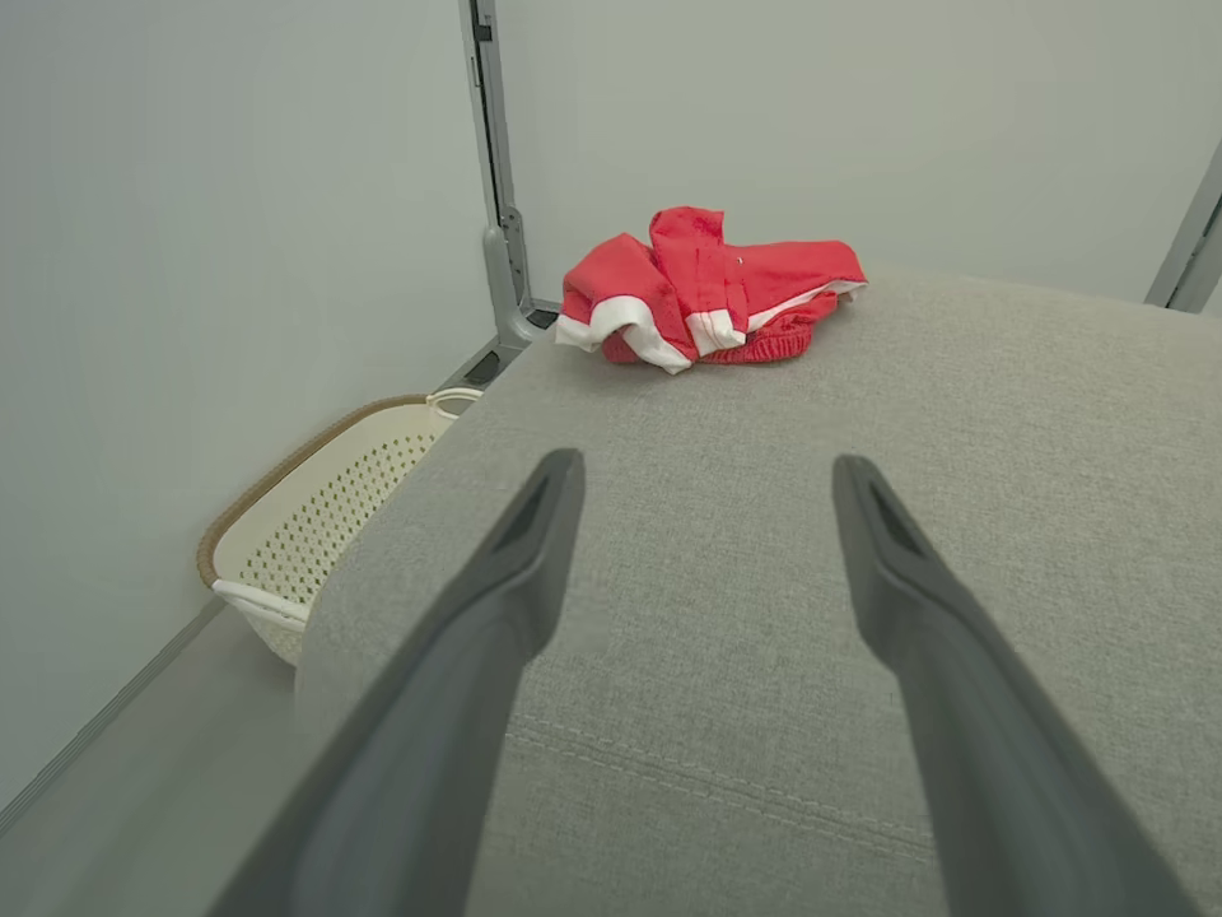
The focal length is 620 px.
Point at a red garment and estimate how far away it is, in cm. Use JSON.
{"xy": [674, 303], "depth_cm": 38.3}
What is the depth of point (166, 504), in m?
0.517
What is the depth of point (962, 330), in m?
0.448
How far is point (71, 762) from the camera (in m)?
0.480
